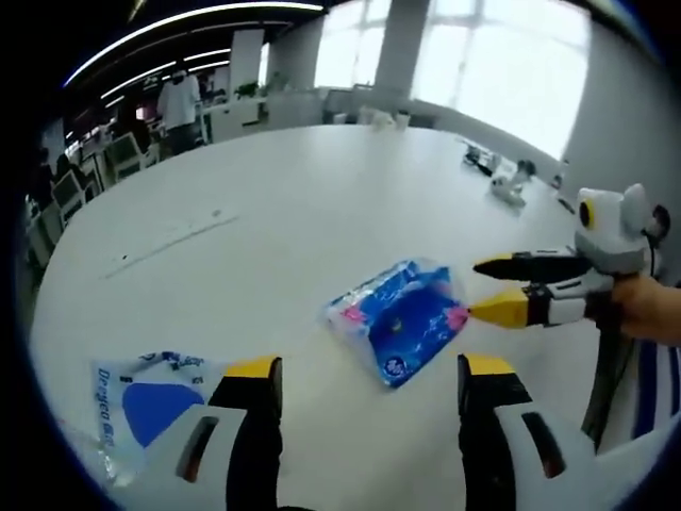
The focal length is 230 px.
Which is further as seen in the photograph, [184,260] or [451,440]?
[184,260]

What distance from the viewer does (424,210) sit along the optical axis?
411mm

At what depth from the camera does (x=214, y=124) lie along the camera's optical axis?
1.883m

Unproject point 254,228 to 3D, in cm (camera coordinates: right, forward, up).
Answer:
(-16.2, 30.7, 5.1)

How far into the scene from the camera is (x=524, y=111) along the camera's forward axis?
4.111 feet

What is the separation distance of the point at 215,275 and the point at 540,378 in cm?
42.3

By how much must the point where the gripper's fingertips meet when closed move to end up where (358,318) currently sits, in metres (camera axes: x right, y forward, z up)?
(-0.002, 0.070, 0.001)

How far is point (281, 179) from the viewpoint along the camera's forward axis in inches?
16.87

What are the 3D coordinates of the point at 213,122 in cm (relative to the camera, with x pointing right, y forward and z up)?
(-180.1, 186.2, 167.5)

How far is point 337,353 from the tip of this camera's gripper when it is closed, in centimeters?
8.4

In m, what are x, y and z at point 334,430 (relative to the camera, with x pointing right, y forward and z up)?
(-0.024, 0.146, -0.136)

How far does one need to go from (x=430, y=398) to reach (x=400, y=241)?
0.221m

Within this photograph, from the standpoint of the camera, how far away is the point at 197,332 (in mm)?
180

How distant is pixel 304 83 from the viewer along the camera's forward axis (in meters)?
3.343

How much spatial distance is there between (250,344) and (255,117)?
140.55 inches

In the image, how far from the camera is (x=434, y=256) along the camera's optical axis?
317mm

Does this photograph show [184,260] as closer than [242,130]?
Yes

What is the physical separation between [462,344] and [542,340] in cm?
14.2

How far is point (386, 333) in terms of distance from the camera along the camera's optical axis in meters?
0.204

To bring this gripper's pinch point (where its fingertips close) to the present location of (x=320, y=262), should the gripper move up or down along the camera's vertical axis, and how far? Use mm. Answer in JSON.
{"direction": "up", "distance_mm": 51}

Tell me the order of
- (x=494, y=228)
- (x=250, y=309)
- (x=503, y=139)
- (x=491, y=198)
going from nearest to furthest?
(x=250, y=309) → (x=494, y=228) → (x=491, y=198) → (x=503, y=139)

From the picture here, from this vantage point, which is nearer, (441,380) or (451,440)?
(451,440)

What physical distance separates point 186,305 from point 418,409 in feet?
0.879

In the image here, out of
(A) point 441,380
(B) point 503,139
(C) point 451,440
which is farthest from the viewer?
(B) point 503,139

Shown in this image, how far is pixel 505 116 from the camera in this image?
141.8 centimetres

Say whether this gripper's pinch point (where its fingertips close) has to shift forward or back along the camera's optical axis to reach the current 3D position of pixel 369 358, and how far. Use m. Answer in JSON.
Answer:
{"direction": "forward", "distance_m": 0.056}

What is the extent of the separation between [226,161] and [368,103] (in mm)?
1925
